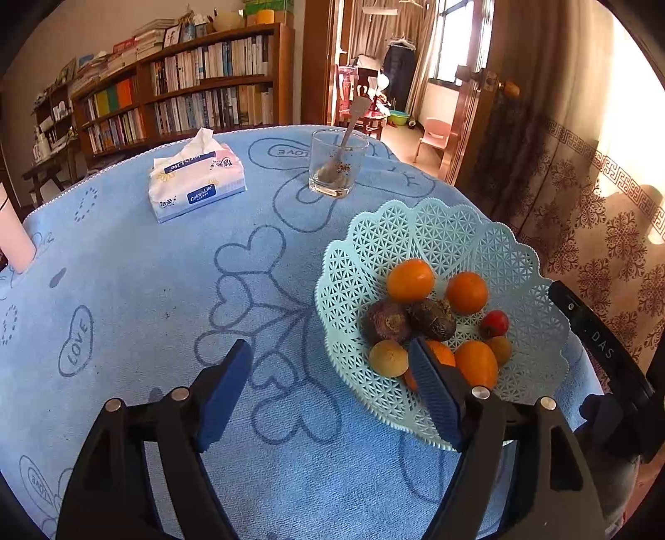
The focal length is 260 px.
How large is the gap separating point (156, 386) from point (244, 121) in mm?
1273

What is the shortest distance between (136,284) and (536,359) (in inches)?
14.83

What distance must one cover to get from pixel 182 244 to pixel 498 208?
1088 mm

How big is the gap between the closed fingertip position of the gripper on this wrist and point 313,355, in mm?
60

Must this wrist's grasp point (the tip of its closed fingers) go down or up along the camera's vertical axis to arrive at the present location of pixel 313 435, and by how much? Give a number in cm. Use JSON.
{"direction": "down", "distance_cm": 7.3}

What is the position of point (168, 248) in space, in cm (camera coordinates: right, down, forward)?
(-17.7, -2.8, 23.9)

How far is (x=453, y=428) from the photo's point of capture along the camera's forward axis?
63mm

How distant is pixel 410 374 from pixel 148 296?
0.237 m

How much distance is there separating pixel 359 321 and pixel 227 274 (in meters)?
0.127

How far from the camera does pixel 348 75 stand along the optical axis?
83.59 inches

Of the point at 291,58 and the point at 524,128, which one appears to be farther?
the point at 291,58

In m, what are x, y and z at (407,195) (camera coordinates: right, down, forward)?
(0.107, -0.108, 0.329)

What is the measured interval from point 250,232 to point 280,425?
0.192 m

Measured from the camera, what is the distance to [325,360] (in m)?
0.182

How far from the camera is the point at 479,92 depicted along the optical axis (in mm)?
438

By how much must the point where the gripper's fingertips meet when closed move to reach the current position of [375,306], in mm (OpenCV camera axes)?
(34, -11, 56)

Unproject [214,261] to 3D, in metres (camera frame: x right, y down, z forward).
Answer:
(-0.113, -0.012, 0.233)

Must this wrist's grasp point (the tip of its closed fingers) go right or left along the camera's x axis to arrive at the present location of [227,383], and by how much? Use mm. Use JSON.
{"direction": "left", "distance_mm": 38}

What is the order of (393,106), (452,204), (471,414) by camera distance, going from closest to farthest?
1. (471,414)
2. (452,204)
3. (393,106)

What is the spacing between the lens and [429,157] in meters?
2.677

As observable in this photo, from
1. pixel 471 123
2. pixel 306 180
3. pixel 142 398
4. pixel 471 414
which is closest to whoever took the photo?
pixel 471 414

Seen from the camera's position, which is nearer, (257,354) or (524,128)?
(257,354)

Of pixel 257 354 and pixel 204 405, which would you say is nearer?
pixel 204 405

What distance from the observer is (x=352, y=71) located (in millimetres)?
2123

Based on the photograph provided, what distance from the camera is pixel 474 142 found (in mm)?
533

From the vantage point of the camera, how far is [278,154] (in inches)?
15.25

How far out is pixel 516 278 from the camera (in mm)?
201
